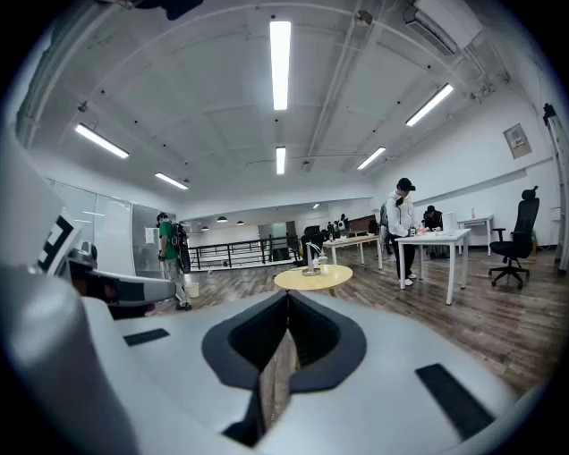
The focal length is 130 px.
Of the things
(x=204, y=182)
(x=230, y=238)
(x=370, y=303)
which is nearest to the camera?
(x=370, y=303)

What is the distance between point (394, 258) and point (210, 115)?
562.9 cm

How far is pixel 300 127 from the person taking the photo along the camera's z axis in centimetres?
284.3

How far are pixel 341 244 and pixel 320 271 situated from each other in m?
1.690

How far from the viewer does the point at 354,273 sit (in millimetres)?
2673

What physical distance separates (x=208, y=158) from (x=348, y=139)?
424.1 cm

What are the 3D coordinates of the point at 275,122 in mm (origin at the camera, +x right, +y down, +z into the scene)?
(-228, -2449, 2680)

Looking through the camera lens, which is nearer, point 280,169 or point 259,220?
point 280,169

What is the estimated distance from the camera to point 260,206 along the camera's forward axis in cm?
480.0

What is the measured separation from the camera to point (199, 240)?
5.438 meters

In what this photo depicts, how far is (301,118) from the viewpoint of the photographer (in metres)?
2.564

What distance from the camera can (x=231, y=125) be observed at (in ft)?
8.524

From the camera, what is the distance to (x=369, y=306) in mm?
1396

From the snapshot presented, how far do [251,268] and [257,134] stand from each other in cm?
412.0

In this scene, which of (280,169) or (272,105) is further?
(280,169)

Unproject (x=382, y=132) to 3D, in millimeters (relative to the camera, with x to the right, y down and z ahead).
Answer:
(2564, -2482, 2609)

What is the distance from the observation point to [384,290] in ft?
5.446

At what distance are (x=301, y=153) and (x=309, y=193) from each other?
1.500 m

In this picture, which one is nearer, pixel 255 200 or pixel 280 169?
pixel 280 169

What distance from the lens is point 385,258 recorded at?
10.411 feet

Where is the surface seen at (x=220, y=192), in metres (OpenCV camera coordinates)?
(-2.422, -1.313, 4.753)

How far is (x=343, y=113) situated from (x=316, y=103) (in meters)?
0.674

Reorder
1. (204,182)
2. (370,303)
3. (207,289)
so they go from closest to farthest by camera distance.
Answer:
(370,303) → (207,289) → (204,182)
